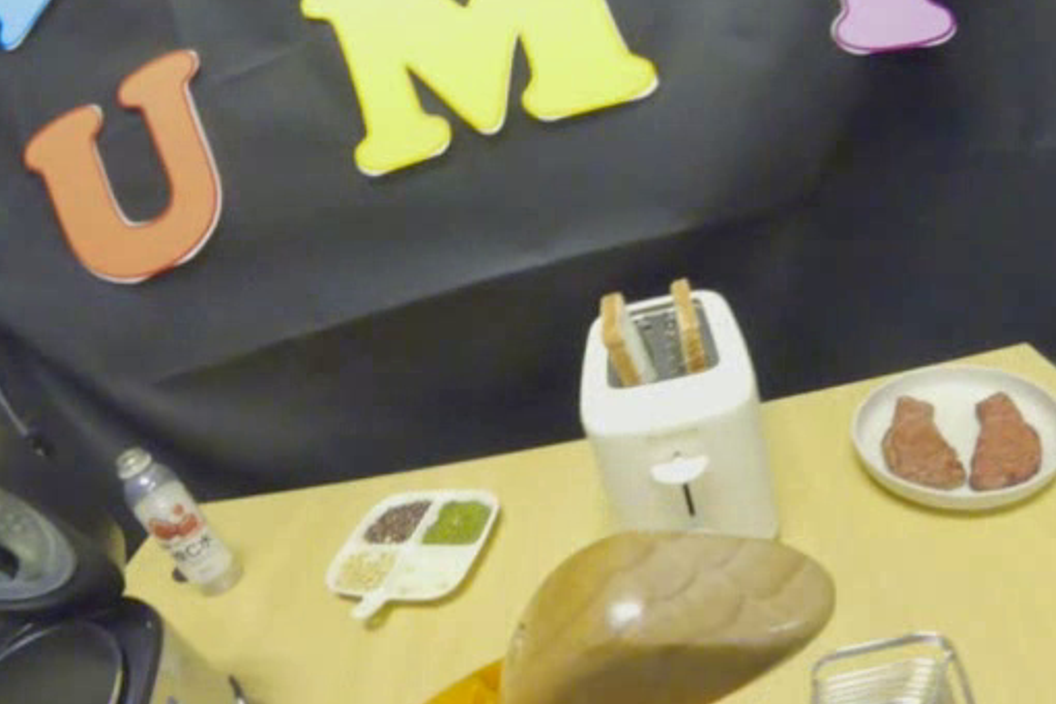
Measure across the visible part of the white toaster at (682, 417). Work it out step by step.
Actual span ≈ 12.4 cm
Endpoints: (587, 435), (760, 404)
Span in the image = sqrt((760 - 587)^2 + (435 - 404)^2) = 176 px
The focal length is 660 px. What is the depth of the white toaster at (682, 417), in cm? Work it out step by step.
Distance = focal length * actual span / span in the image = 660 * 12.4 / 176 = 46.5 cm
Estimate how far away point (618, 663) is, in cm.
7.2
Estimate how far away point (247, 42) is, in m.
0.654
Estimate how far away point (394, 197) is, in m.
0.745
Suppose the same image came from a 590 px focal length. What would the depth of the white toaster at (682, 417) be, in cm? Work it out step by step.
Distance = focal length * actual span / span in the image = 590 * 12.4 / 176 = 41.6 cm
